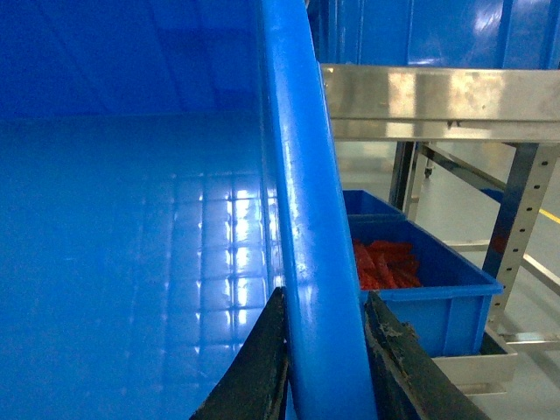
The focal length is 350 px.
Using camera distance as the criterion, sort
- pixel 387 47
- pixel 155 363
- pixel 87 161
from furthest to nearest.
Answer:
pixel 387 47 → pixel 87 161 → pixel 155 363

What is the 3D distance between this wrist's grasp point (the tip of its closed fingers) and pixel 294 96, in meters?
0.059

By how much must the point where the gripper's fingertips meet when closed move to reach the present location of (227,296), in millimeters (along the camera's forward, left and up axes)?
(131, 48, -29)

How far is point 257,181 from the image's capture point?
0.871 ft

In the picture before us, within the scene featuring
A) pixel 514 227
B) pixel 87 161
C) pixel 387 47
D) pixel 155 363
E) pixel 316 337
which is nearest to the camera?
pixel 316 337

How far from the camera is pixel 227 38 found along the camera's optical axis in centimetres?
23.8

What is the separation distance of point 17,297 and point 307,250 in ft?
0.765

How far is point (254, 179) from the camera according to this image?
0.873ft

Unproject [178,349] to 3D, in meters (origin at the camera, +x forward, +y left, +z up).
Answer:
(0.218, 0.066, -0.082)

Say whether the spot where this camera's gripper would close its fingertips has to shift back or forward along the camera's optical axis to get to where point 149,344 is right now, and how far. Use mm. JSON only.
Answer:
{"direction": "forward", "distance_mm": 117}

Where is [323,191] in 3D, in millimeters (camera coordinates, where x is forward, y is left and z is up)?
(90, -10, 7)

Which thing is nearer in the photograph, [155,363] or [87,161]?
[155,363]

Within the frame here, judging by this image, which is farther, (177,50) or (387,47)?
(387,47)

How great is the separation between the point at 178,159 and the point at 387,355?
23.0 cm

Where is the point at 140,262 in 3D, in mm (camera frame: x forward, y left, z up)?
(240, 99, -31)

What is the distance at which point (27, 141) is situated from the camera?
277 mm

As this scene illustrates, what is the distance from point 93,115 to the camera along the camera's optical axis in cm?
28.7

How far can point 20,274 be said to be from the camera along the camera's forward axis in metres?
0.234

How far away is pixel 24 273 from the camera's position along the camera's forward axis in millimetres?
234

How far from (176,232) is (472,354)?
0.789 meters

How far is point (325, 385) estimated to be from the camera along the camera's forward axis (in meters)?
0.070

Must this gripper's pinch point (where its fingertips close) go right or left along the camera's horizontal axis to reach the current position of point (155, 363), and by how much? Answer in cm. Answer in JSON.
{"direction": "left", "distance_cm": 8.9}

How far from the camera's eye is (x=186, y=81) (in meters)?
0.257

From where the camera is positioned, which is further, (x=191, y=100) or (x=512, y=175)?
(x=512, y=175)

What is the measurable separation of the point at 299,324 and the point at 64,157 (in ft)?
0.883

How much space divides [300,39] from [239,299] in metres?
0.168

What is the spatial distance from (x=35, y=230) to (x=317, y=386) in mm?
253
